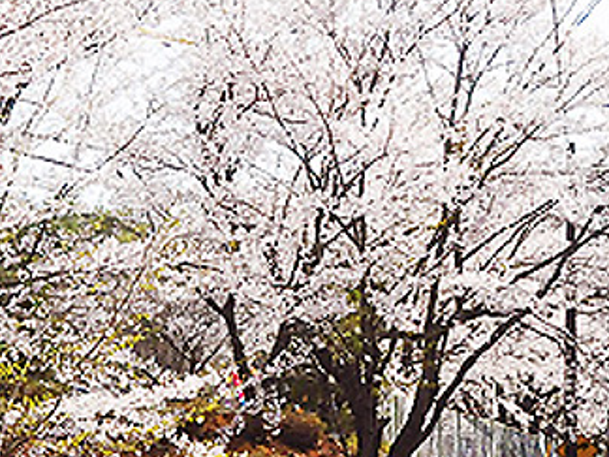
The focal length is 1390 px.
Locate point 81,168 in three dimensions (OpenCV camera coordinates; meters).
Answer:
(-2.27, -0.62, 14.08)

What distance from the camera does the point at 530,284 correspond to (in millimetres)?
18090

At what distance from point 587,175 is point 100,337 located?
8750mm

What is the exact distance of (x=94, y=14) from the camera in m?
11.5

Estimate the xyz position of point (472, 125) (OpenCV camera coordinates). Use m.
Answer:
(2.01, -1.24, 17.18)

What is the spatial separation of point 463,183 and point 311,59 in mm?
2466

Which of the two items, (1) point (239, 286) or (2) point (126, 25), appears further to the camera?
(1) point (239, 286)

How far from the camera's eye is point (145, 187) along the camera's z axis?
17391 millimetres

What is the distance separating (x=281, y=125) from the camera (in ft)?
56.5

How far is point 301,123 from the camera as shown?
56.6 ft

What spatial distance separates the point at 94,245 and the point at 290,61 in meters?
4.21

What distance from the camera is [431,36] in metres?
18.0

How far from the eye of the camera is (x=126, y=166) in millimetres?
16239

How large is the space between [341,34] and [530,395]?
14174 mm

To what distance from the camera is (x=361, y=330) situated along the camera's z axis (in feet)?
53.7

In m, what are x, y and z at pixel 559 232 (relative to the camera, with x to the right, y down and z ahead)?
(3.63, 0.06, 20.55)

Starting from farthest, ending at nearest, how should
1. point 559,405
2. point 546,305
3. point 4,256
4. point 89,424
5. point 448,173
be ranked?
point 559,405
point 546,305
point 448,173
point 4,256
point 89,424

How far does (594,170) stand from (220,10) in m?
5.38

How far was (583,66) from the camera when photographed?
59.3 ft

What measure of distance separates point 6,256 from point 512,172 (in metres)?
6.62

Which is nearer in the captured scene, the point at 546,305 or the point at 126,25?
the point at 126,25

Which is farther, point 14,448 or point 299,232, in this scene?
point 299,232

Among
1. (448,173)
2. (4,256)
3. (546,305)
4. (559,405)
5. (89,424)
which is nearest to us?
(89,424)
